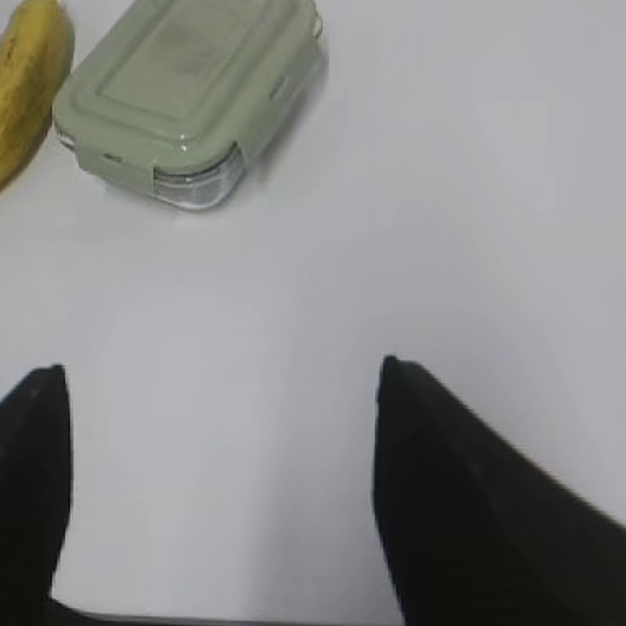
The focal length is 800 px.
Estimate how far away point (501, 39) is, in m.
0.467
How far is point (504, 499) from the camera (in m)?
0.082
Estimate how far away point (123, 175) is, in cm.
39.0
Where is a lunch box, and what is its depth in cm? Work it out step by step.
Position in the image: (188, 56)
Endpoints: (116, 22), (273, 139)
Apparent span = sqrt((273 - 116)^2 + (139 - 22)^2) = 196 px
Real span ≈ 10.8 cm
Distance = focal length * real span / apparent span = 800 * 10.8 / 196 = 44.1 cm
